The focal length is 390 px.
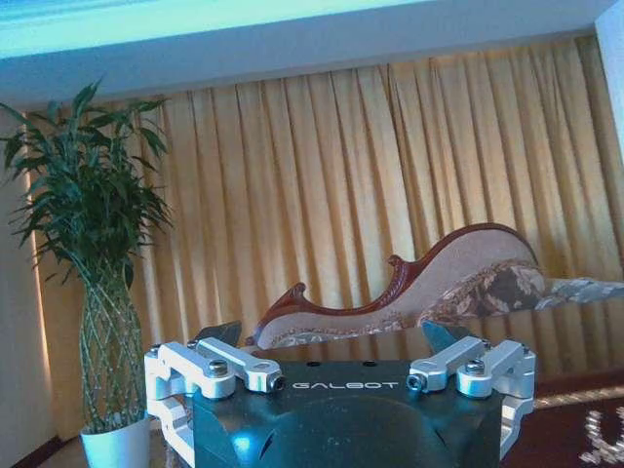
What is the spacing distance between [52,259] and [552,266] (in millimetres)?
3543

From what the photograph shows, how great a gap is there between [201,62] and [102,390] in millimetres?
1968

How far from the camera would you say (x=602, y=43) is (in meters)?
2.421

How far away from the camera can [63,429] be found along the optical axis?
102.95 inches

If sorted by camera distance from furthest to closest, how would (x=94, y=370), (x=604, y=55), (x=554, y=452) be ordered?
(x=604, y=55) → (x=94, y=370) → (x=554, y=452)

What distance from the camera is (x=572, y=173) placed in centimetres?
281.1

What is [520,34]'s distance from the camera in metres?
2.539

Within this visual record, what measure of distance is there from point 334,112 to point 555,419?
252.6 cm

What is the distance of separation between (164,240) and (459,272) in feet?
6.434

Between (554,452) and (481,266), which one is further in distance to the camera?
(481,266)

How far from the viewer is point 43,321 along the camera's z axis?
2635 millimetres

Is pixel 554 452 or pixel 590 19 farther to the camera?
pixel 590 19

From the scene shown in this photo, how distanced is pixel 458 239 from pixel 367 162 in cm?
90.6

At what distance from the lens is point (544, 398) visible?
557 millimetres

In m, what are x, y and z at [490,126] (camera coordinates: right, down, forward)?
(1.313, -0.829, 2.822)

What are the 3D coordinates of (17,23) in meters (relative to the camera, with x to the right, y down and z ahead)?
(-1.511, -1.095, 1.957)

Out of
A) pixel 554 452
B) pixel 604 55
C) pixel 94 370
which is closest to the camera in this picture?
pixel 554 452

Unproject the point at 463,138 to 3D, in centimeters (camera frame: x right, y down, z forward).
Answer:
(110.7, -73.3, 281.8)

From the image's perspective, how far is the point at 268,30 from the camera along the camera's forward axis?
2.066 metres

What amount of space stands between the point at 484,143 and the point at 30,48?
2852mm

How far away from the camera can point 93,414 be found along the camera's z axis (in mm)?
1932

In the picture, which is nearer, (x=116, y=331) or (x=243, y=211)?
(x=116, y=331)

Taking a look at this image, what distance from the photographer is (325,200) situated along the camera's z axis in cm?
274.3
